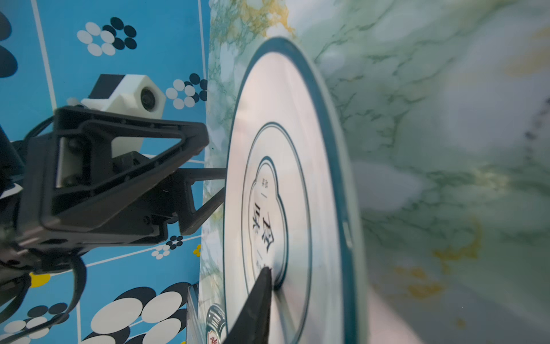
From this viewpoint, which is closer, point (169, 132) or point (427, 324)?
point (427, 324)

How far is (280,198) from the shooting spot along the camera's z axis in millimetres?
113

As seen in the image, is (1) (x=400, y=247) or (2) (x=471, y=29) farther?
(1) (x=400, y=247)

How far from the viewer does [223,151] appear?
0.24 m

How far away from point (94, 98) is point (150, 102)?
0.126 feet

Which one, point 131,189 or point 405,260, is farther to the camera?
point 131,189

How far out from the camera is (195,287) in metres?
0.47

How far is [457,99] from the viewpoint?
0.07 m

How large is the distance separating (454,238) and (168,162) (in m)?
0.14

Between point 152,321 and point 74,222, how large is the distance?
512 millimetres

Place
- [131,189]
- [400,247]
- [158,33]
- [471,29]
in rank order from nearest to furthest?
[471,29] → [400,247] → [131,189] → [158,33]

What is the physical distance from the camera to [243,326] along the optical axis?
0.06m

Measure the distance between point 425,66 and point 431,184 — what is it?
0.04 m

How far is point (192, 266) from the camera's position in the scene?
0.46 meters

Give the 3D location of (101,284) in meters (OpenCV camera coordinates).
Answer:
(-0.350, 0.202, 0.355)

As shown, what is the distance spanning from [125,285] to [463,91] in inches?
21.91

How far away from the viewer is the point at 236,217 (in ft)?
0.59

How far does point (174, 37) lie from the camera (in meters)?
0.31

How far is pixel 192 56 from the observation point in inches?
13.12

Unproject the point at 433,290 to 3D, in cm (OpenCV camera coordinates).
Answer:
(5.6, 4.5, 7.5)

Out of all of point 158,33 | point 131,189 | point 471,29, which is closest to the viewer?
point 471,29

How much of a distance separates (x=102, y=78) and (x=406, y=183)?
0.813 feet

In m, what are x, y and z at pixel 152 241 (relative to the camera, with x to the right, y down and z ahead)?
(-0.128, 0.065, 0.178)
